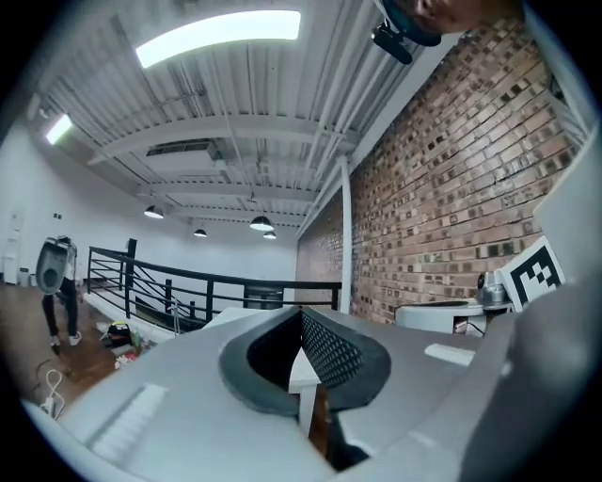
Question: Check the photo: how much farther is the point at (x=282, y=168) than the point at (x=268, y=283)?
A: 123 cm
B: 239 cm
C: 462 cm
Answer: A

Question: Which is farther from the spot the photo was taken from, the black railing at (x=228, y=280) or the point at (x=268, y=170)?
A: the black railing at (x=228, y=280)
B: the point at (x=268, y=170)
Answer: B

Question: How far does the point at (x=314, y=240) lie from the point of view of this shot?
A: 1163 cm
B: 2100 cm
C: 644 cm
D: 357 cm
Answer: D

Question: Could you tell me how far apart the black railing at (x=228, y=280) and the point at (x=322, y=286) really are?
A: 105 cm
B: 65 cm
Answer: A

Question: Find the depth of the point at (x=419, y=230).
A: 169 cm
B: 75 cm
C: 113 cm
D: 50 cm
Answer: B

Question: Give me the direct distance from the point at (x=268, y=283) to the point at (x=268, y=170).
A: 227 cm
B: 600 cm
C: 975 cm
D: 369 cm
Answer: A

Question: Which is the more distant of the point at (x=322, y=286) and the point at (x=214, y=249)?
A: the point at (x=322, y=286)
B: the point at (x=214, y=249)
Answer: B

